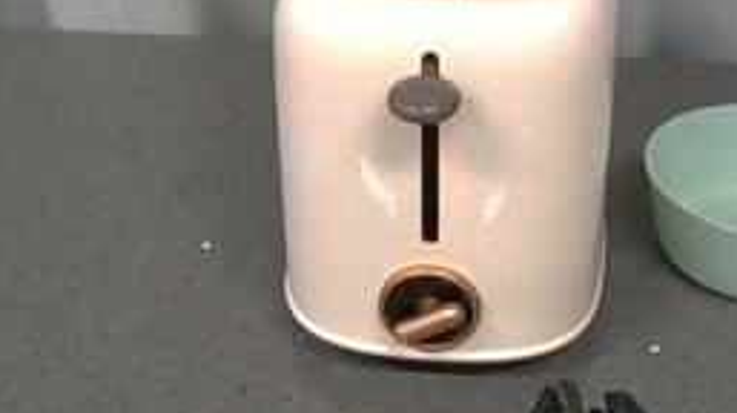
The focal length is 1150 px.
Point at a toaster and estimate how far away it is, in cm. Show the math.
Pixel: (448, 78)
Endpoints: (279, 103), (609, 103)
Apparent size = 609 − 279 = 330 px
True size ≈ 12.1 cm
Distance from the camera = focal length × true size ÷ apparent size = 1150 × 12.1 ÷ 330 = 42.2 cm
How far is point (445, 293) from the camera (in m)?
0.435
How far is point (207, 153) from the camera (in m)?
0.630
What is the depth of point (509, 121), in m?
0.401
